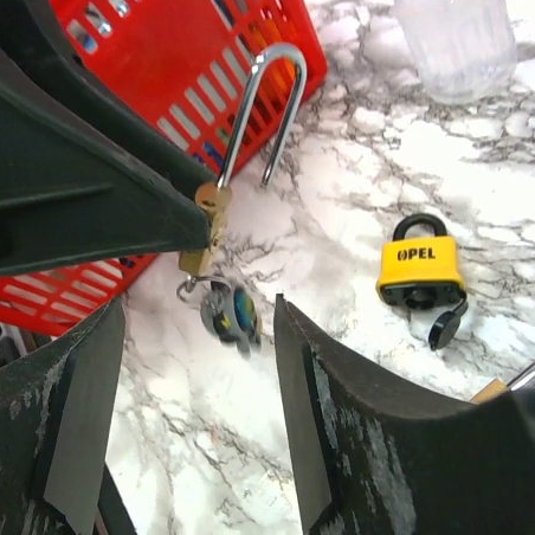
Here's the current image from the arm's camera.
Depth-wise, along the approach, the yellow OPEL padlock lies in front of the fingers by 3.2 inches.
